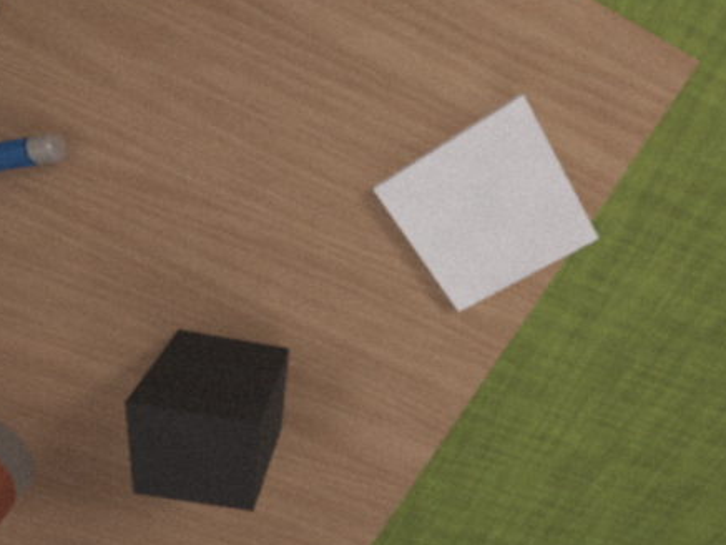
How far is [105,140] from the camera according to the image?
0.688ft

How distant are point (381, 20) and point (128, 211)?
0.117m

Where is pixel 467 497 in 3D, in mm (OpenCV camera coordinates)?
(54, 115, 275)

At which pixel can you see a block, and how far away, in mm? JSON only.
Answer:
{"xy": [206, 421], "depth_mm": 203}

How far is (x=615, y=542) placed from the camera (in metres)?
0.280

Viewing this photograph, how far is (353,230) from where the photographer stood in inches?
8.43

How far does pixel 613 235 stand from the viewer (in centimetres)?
20.4

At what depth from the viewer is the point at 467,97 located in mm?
187

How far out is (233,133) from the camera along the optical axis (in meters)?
0.203

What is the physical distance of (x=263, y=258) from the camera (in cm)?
22.4

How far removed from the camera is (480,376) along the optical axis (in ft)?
0.782

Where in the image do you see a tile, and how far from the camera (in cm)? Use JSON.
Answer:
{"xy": [487, 205], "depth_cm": 19.8}

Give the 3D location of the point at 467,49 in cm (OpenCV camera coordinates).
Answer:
(3.4, -7.2, 18.1)
